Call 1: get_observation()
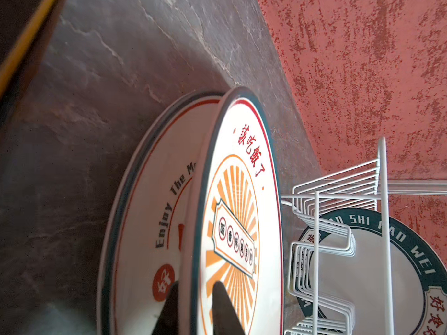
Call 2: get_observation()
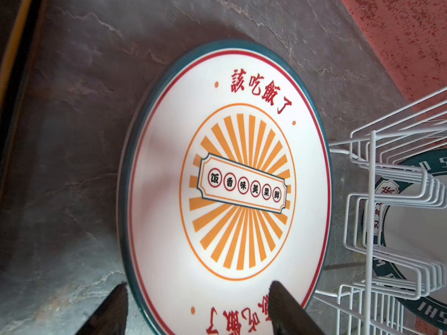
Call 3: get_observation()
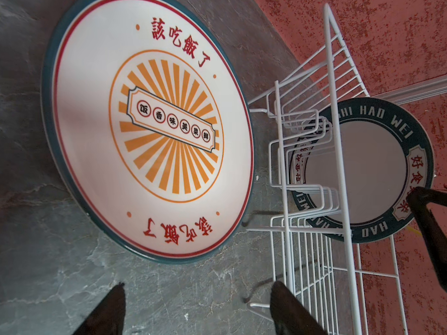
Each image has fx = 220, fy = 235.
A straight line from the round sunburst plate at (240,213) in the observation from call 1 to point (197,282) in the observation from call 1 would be 10.4 cm long.
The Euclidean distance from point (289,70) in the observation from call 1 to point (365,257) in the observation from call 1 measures 29.7 cm.
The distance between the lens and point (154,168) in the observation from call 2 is 11.7 cm.
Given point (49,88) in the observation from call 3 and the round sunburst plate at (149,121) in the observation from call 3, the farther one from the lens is the round sunburst plate at (149,121) in the observation from call 3.
